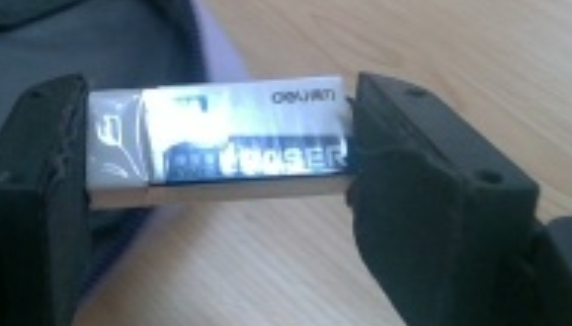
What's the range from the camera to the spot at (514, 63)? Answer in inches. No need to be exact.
It's 10 inches away.
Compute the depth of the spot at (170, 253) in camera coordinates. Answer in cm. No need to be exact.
19 centimeters.
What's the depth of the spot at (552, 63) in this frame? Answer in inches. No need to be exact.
That's 10 inches.
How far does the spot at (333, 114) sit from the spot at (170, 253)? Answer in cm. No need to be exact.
~10 centimeters
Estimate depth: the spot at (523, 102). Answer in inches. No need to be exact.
Its depth is about 9 inches.
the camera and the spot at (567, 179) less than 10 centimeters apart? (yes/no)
No
